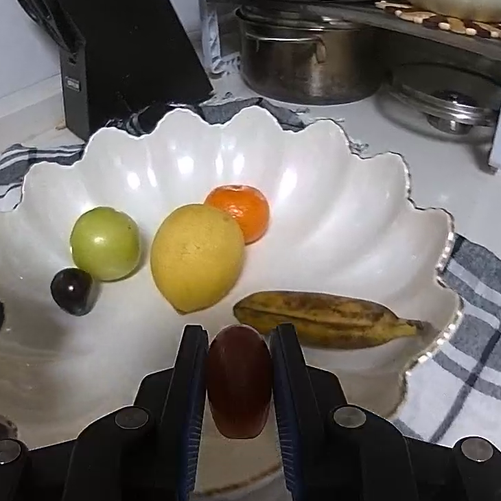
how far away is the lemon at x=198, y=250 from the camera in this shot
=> Roughly 22.9 centimeters from the viewpoint.
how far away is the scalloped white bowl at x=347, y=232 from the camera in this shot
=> Roughly 27.9 centimeters from the viewpoint.
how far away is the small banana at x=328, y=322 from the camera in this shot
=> Roughly 20.4 centimeters from the viewpoint.
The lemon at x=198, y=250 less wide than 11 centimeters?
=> Yep.
